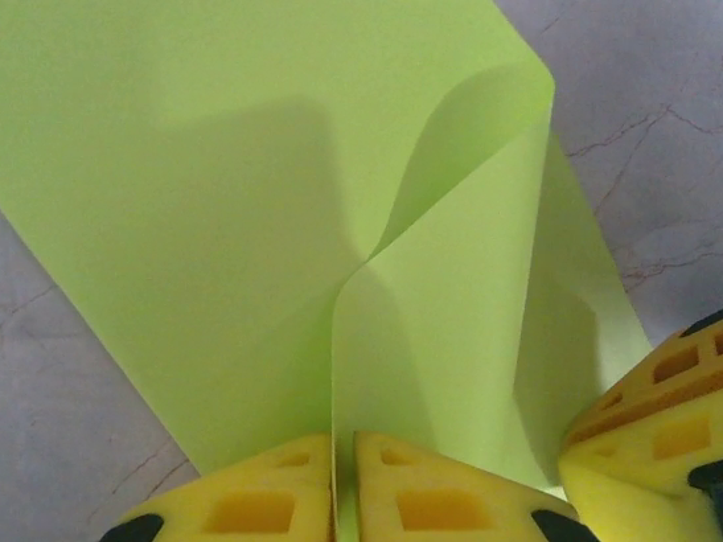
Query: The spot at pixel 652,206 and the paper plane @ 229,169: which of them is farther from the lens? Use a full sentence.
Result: Seen from the camera, of the spot at pixel 652,206 and the paper plane @ 229,169 the further one is the spot at pixel 652,206.
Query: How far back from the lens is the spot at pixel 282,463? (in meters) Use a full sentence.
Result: The spot at pixel 282,463 is at a depth of 0.078 m.
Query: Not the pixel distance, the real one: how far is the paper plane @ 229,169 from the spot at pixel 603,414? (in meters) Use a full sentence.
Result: Measured in 3D, the distance from the paper plane @ 229,169 to the spot at pixel 603,414 is 0.090 m.
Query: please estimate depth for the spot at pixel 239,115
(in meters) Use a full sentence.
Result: The distance from the camera to the spot at pixel 239,115 is 0.086 m.
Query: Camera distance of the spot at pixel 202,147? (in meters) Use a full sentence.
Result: The spot at pixel 202,147 is at a depth of 0.084 m.
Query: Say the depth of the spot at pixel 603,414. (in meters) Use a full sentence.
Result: Relative to the camera, the spot at pixel 603,414 sits at a depth of 0.111 m.
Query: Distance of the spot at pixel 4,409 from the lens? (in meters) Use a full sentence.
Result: Along the camera's viewing axis, the spot at pixel 4,409 is 0.074 m out.
